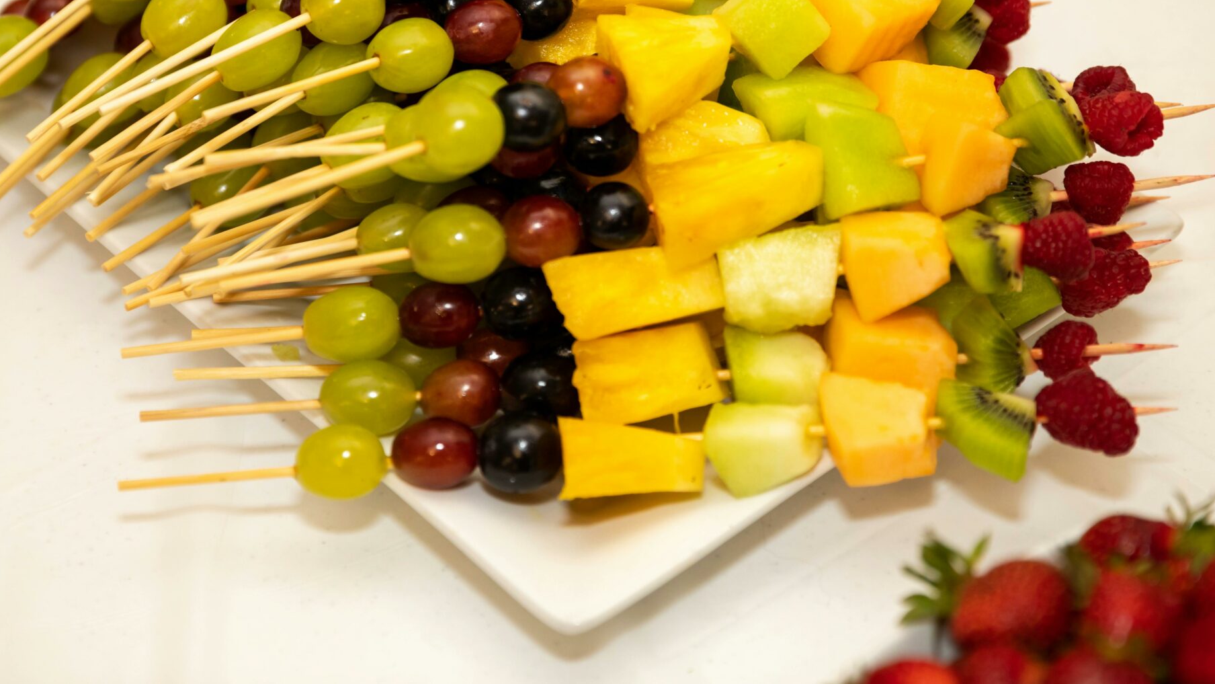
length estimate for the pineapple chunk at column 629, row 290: 4 cm
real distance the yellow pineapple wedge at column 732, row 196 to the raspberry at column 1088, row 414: 9 cm
